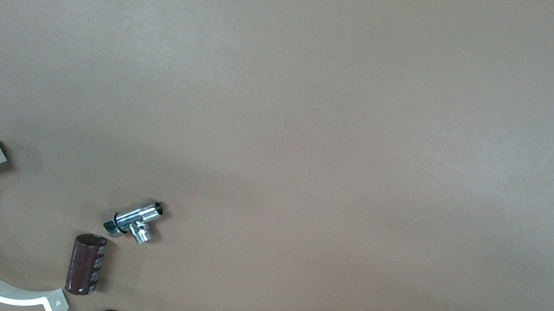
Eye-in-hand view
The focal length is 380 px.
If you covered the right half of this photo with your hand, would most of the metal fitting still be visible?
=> Yes.
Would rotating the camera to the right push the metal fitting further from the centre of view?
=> Yes.
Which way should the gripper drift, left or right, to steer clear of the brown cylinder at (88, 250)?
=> Right.
